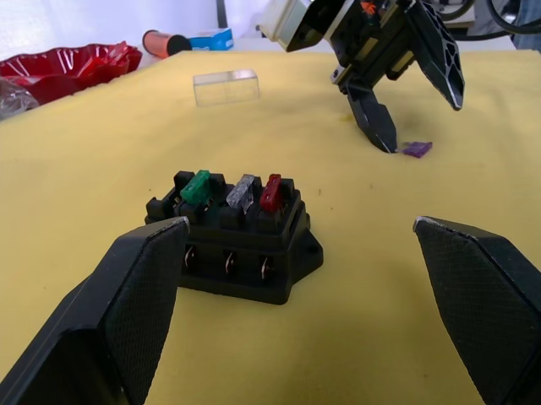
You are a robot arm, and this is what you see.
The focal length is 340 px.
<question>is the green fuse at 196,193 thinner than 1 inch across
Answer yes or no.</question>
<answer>Yes</answer>
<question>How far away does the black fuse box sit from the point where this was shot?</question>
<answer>Its depth is about 5.2 inches.</answer>
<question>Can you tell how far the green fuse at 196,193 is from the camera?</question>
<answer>Maybe 5.5 inches.</answer>
